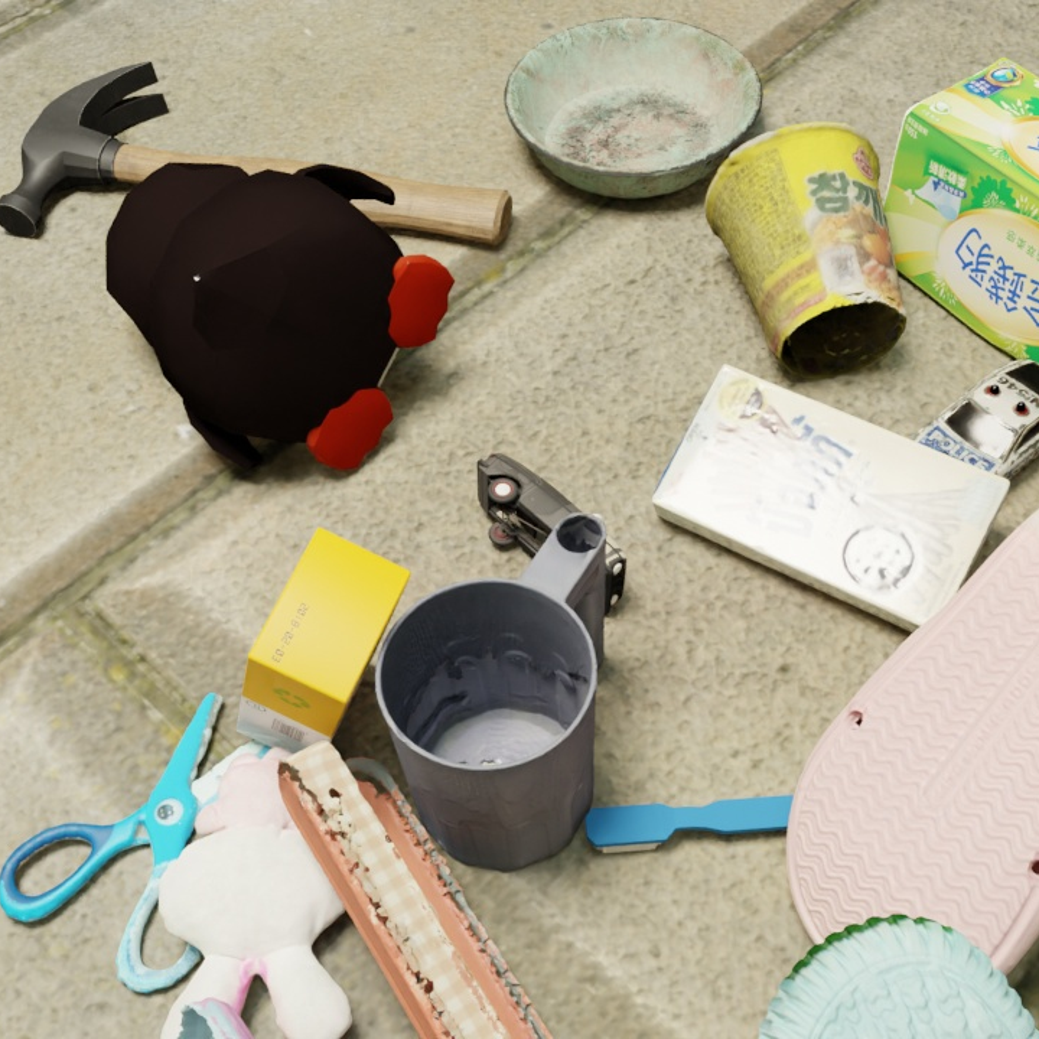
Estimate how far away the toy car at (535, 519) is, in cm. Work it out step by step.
Endpoints: (477, 483), (625, 585)
True size ≈ 8.6 cm
Size in the image = √((625 - 477)² + (585 - 483)²) = 180 px
Focal length ≈ 1320 px
Depth = focal length · true size / size in the image = 1320 · 8.6 / 180 = 63.1 cm
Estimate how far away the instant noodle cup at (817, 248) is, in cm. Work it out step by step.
Endpoints: (783, 127), (825, 374)
True size ≈ 13.4 cm
Size in the image = √((825 - 783)² + (374 - 127)²) = 251 px
Depth = focal length · true size / size in the image = 1320 · 13.4 / 251 = 70.5 cm
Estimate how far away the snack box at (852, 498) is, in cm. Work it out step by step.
Endpoints: (686, 430), (972, 561)
True size ≈ 15.1 cm
Size in the image = √((972 - 686)² + (561 - 430)²) = 315 px
Depth = focal length · true size / size in the image = 1320 · 15.1 / 315 = 63.3 cm
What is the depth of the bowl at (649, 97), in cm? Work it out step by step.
Endpoints: (504, 108), (760, 108)
True size ≈ 15.9 cm
Size in the image = 760 - 504 = 256 px
Depth = focal length · true size / size in the image = 1320 · 15.9 / 256 = 82.0 cm
